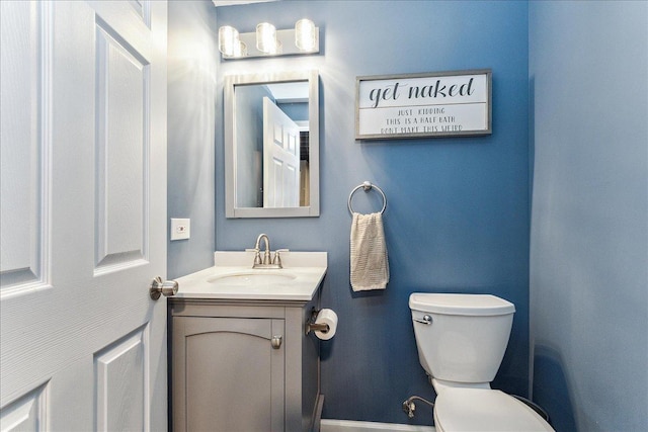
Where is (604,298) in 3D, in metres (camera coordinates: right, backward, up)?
(0.86, -0.94, -0.26)

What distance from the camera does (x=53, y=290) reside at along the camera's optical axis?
0.55 m

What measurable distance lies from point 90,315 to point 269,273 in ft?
2.77

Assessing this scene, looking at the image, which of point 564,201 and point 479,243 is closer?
point 564,201

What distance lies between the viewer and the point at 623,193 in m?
0.88

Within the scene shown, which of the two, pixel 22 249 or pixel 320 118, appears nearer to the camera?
pixel 22 249

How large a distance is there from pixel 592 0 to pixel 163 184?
1.50 metres

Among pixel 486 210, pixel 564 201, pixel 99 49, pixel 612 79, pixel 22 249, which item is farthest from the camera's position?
pixel 486 210

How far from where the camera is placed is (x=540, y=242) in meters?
1.34

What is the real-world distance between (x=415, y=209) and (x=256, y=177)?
0.82 m

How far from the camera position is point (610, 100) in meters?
0.93

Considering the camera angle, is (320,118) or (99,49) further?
(320,118)

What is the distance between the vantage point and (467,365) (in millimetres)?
1237

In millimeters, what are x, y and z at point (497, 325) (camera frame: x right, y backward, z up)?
(695, -1227, -437)

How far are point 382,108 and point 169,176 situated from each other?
1.01 meters

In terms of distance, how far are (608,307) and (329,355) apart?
43.9 inches

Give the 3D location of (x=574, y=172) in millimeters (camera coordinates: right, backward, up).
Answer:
(908, -1111, 158)

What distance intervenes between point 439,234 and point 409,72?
2.65ft

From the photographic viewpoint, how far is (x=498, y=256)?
1455 millimetres

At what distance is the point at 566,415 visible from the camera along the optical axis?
1129 mm

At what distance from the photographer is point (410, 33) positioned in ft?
4.93

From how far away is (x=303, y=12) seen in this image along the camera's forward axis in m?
1.57

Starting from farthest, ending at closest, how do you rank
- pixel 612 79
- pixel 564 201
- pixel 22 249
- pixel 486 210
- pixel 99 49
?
pixel 486 210 > pixel 564 201 > pixel 612 79 > pixel 99 49 > pixel 22 249
